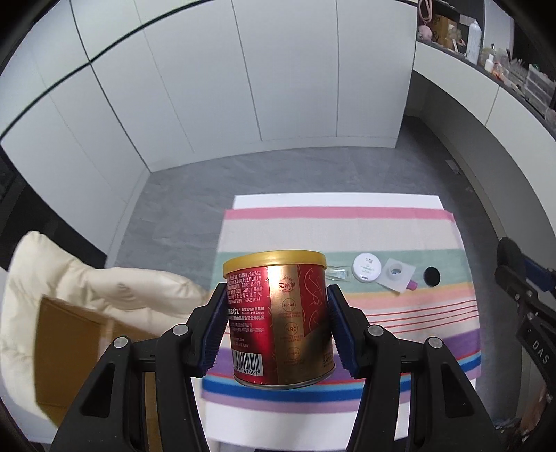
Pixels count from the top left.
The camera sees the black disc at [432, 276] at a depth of 36.1 cm.
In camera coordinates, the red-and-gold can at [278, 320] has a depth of 8.8 cm.
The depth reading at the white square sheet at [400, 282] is 35.5 cm.
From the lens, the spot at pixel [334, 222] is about 46.6 cm away.
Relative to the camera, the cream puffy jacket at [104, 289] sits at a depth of 37.6 cm.
